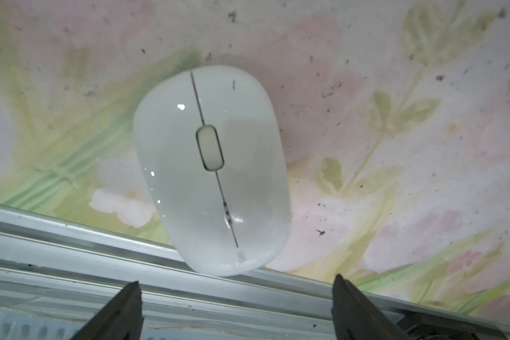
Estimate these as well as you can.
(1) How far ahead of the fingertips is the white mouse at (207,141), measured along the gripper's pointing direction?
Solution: Approximately 0.7 inches
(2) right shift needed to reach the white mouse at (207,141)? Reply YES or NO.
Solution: NO
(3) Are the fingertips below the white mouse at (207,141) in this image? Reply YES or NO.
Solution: YES
